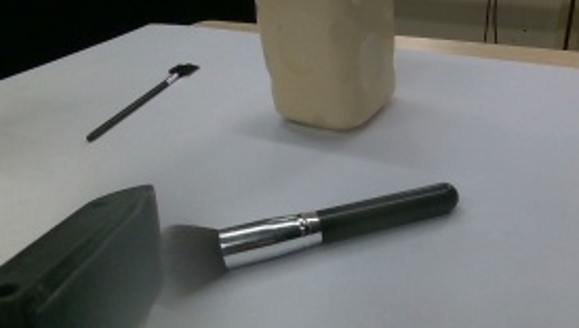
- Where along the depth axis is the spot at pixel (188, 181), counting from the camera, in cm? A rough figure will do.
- 32 centimeters
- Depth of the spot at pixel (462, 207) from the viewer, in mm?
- 248 millimeters
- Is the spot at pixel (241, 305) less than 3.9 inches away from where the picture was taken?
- no
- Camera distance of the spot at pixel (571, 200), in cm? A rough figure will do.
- 24 centimeters
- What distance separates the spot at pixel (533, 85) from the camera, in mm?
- 359 millimeters
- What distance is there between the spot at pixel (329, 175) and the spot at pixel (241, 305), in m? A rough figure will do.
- 0.11 meters
